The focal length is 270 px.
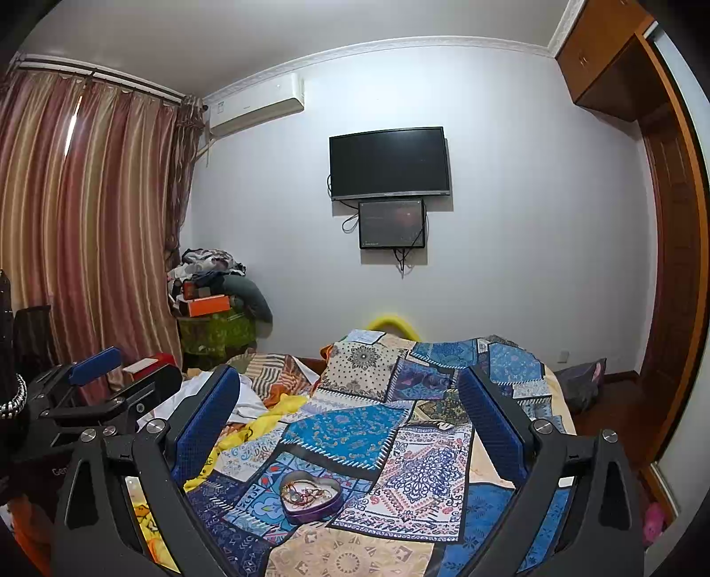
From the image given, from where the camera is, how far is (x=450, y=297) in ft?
5.268

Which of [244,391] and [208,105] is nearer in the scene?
[244,391]

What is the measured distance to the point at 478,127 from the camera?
1349mm

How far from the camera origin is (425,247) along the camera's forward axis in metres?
1.597

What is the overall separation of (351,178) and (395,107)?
599mm

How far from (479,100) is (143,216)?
246.5cm

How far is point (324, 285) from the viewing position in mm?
1841

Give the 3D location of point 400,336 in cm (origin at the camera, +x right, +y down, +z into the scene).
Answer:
(34.6, 27.1, 171.7)

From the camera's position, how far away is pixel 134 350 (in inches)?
56.58

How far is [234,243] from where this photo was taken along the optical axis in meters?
2.010

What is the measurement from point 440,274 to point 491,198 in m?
0.583

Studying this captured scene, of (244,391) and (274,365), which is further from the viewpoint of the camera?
(274,365)

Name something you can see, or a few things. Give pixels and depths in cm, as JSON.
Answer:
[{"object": "patchwork quilt", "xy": [346, 431], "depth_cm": 54.2}, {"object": "smaller screen", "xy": [392, 224], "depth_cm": 156.6}]

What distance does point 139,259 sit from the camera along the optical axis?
1.528 meters

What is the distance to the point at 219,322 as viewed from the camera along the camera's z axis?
1629 millimetres

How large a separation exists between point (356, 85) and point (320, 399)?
76.15 inches

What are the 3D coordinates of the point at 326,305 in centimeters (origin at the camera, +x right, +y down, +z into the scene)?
(-12.9, 8.1, 186.1)

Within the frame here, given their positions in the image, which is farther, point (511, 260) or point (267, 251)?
point (267, 251)
